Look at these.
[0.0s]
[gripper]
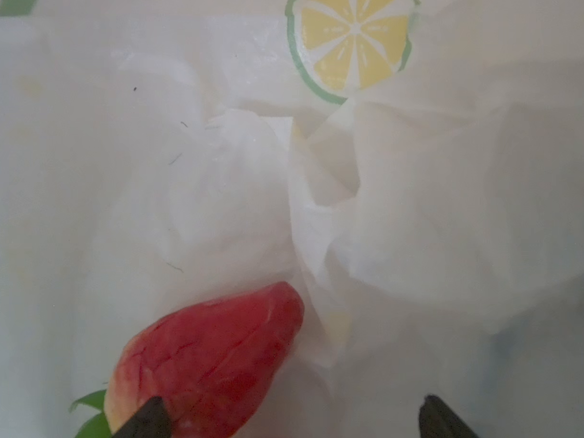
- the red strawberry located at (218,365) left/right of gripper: Left
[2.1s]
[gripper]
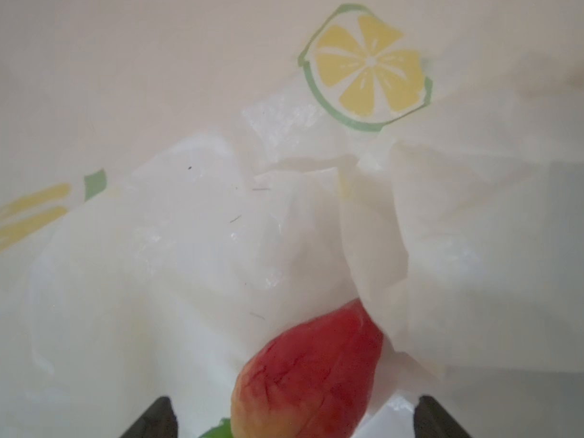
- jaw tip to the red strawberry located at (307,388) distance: 2.0 cm
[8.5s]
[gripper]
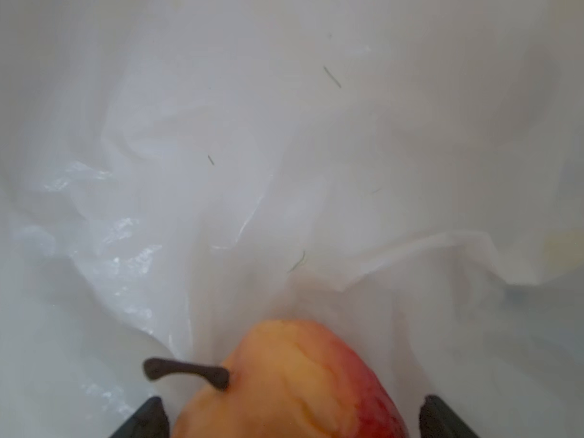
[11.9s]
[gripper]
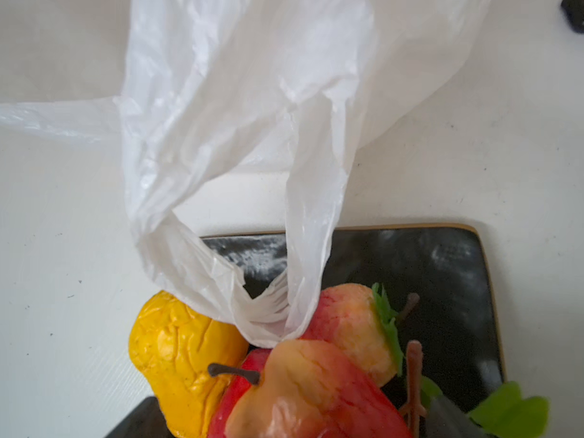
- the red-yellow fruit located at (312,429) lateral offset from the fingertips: 0.7 cm right
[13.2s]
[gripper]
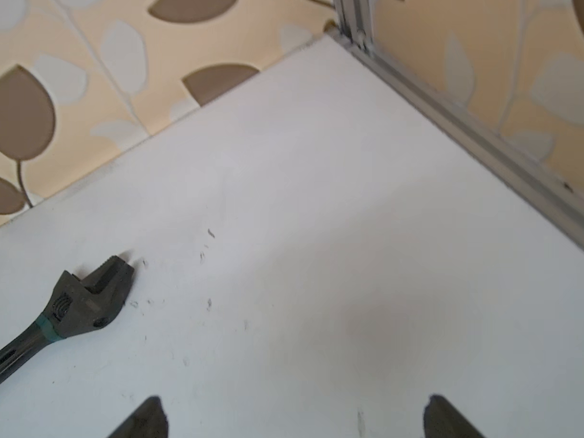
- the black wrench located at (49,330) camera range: 28.8 cm
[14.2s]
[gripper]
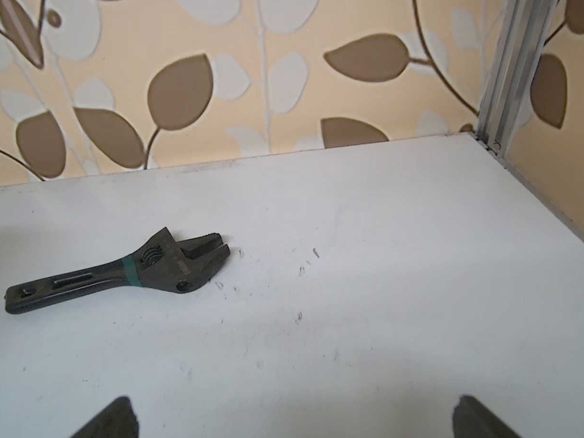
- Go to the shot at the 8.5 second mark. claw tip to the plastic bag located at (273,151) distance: 8.0 cm
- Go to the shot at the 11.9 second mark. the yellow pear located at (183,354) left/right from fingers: 5.3 cm left
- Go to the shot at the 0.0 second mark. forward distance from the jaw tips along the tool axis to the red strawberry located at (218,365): 1.4 cm
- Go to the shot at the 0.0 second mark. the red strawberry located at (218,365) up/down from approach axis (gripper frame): 0.3 cm up
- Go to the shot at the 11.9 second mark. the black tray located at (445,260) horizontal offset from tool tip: 8.9 cm right
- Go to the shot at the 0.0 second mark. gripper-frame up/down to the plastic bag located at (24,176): 3.0 cm up
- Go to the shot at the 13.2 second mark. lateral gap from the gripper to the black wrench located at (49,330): 21.7 cm left
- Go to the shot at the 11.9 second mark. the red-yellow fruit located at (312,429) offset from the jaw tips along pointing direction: 0.5 cm
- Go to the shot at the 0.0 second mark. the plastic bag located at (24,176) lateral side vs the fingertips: Left
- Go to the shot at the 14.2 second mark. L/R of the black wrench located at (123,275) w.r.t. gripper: Left
